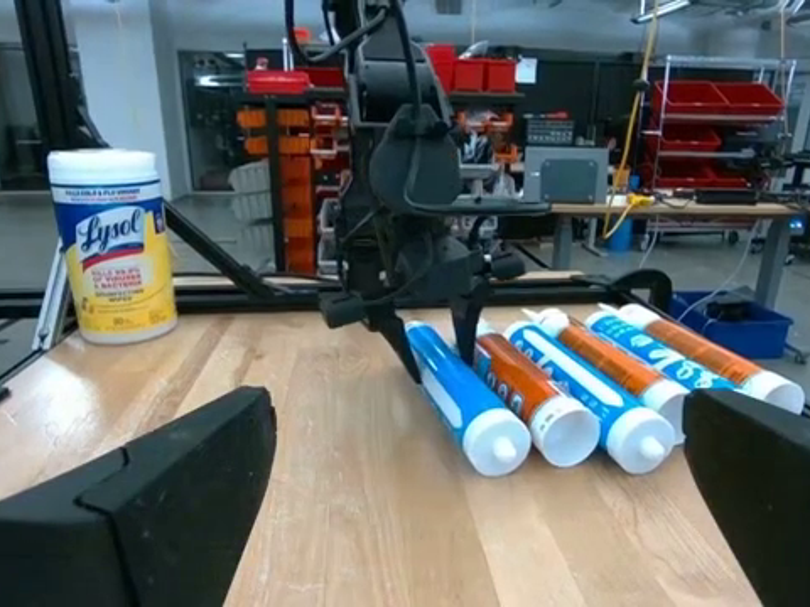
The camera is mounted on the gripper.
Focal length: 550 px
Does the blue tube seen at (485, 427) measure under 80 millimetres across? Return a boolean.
True
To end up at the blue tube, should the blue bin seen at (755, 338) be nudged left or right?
left
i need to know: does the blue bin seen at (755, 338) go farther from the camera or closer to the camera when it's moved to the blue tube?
closer
